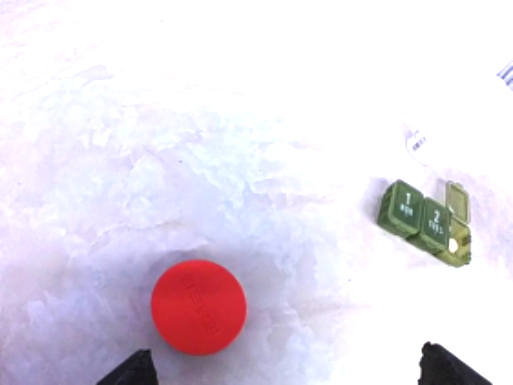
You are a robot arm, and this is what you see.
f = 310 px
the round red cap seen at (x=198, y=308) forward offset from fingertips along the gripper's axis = 2.1in
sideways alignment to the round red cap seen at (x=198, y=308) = left 1.8in
